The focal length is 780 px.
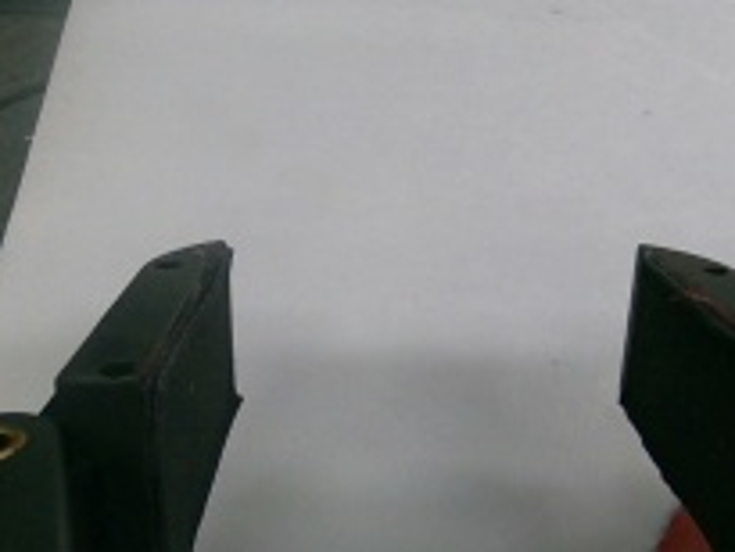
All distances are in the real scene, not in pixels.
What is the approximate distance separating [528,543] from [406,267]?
0.175 ft

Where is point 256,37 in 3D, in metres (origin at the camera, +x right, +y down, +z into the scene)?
(-0.027, -0.057, 0.185)

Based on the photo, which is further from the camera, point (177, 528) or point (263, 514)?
point (263, 514)

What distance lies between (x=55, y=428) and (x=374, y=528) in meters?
0.062

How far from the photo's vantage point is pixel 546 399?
13.0 cm

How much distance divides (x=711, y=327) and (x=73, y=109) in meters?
0.142

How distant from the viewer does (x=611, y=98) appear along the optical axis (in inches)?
6.88

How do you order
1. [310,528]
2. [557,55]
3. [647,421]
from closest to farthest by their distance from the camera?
[647,421] < [310,528] < [557,55]

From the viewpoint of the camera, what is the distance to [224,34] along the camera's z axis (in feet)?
0.608

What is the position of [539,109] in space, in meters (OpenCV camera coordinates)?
(0.038, -0.037, 0.172)

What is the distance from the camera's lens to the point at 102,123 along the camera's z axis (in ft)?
0.545

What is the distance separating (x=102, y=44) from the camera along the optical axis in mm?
182

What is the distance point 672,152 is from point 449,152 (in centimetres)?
4.7

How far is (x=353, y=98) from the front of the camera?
0.566ft

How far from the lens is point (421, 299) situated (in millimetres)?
141

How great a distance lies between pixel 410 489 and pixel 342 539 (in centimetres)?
1.3

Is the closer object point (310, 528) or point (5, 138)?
point (310, 528)

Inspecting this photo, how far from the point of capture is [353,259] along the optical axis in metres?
0.146

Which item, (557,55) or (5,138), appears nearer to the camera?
(557,55)

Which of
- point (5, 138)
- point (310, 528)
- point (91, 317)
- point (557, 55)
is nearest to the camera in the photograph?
point (310, 528)

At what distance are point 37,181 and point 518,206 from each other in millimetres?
97

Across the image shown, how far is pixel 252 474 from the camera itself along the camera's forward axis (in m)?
0.121

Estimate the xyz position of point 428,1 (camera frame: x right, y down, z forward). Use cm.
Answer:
(1.5, -6.9, 19.4)
